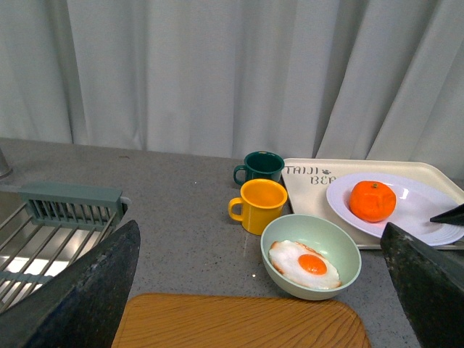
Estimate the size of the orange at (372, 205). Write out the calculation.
Real size ≈ 7.4 cm
Opposite edges: (371, 222), (374, 181)
Size in pixels = sqrt((374 - 371)^2 + (222 - 181)^2) = 41 px
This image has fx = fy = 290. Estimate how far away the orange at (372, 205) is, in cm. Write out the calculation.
Distance = focal length * real size / size in pixels = 290 * 7.4 / 41 = 52.3 cm
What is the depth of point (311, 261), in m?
0.41
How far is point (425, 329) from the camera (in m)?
0.08
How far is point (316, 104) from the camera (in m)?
0.60
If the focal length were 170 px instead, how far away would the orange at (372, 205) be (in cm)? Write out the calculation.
Distance = focal length * real size / size in pixels = 170 * 7.4 / 41 = 30.7 cm
